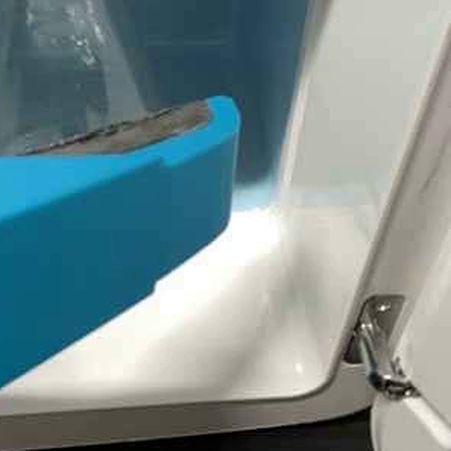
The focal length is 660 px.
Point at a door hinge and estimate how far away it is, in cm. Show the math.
Position in the image: (369, 348)
Edge pixels: (369, 297), (385, 396)
Apparent size = √((385 - 369)² + (396 - 297)²) = 100 px
True size ≈ 2.7 cm
Distance from the camera = focal length · true size / apparent size = 660 · 2.7 / 100 = 17.8 cm
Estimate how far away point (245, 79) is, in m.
0.323
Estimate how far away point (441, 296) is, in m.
0.162
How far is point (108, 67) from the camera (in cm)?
19.9
